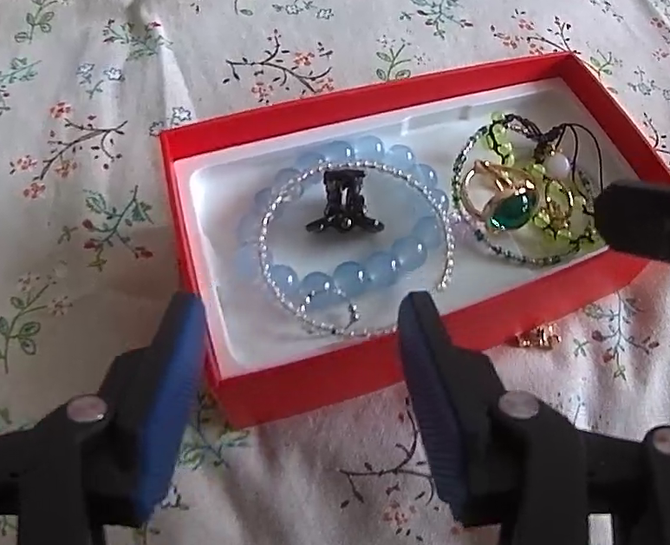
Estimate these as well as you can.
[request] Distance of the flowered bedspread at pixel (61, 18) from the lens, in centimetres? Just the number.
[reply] 26.1
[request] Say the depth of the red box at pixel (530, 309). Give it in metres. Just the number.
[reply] 0.175
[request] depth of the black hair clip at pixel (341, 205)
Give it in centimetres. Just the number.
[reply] 17.0
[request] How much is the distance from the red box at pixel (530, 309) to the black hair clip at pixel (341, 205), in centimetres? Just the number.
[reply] 7.4
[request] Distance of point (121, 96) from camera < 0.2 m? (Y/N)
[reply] N.
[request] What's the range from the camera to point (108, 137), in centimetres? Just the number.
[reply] 22.6
